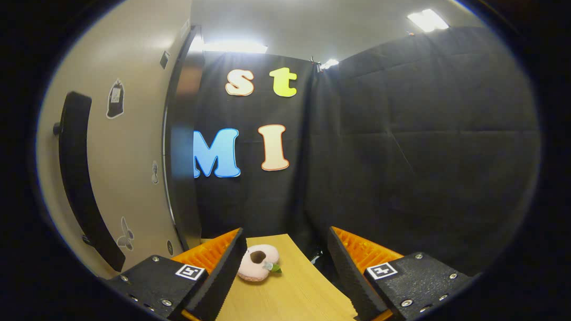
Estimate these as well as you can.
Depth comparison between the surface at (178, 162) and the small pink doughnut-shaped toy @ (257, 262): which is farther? The small pink doughnut-shaped toy @ (257, 262).
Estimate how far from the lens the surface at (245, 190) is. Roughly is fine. Around 88 cm.
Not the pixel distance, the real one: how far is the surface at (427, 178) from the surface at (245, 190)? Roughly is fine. Around 84 cm.
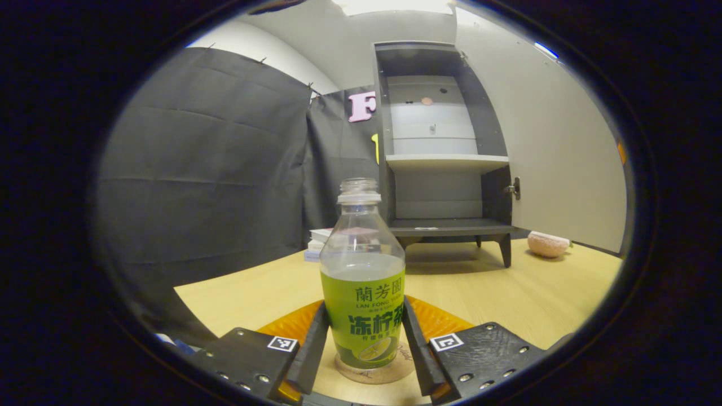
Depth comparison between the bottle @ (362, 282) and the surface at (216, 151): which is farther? The surface at (216, 151).
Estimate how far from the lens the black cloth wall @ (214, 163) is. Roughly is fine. Around 68 cm.
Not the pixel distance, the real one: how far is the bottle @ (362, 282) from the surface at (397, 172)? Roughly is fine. Around 60 cm.
